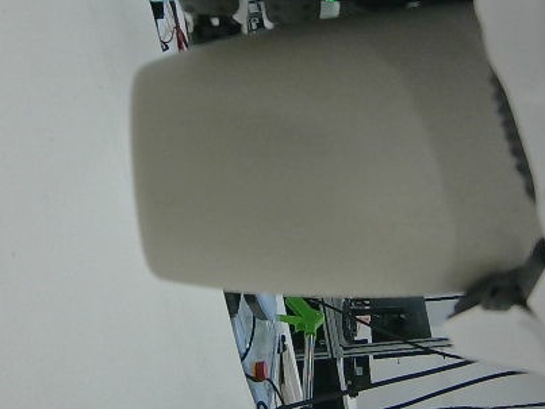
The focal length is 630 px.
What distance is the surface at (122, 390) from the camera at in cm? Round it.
44 centimetres
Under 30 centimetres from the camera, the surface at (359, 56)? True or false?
True
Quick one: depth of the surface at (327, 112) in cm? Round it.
12 centimetres
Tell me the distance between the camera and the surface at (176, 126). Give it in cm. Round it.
13 centimetres
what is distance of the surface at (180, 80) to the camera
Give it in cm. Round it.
13 centimetres
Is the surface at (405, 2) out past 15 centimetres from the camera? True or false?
False
